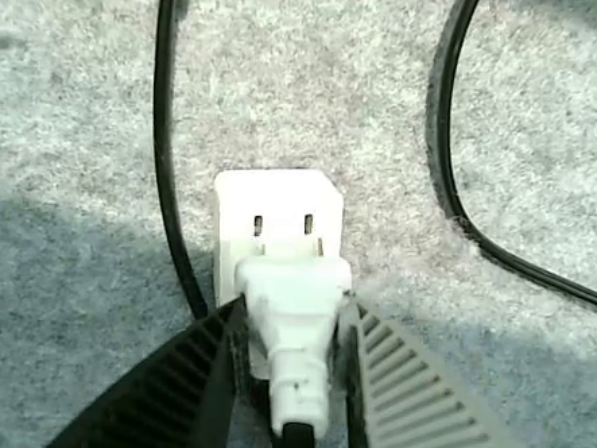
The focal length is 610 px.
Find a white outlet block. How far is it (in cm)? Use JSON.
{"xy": [274, 212], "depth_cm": 14.9}
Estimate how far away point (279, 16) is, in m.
0.149
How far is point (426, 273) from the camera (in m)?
0.176
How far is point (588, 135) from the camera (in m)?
0.170
